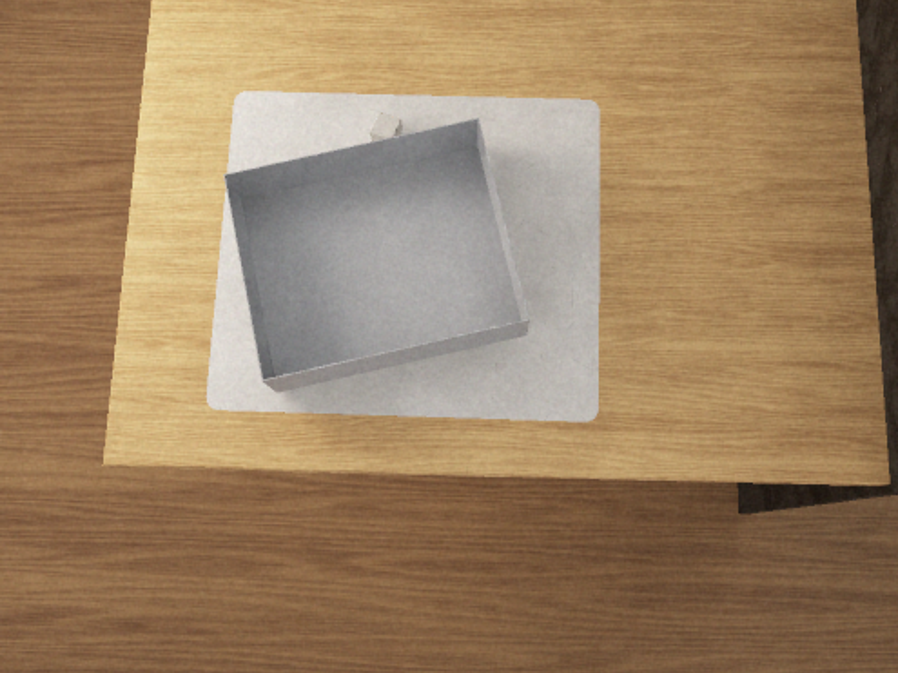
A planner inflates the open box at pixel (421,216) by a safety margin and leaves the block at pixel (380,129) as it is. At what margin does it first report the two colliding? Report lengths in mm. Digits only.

20

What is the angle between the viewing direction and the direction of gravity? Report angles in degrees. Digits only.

13

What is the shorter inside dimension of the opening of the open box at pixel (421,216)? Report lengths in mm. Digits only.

254

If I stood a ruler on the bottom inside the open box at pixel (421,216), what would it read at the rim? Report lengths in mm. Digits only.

81

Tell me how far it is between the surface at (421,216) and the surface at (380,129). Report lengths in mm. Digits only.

121

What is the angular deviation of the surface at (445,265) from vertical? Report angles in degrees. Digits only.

90

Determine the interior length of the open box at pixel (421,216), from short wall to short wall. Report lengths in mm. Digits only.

310

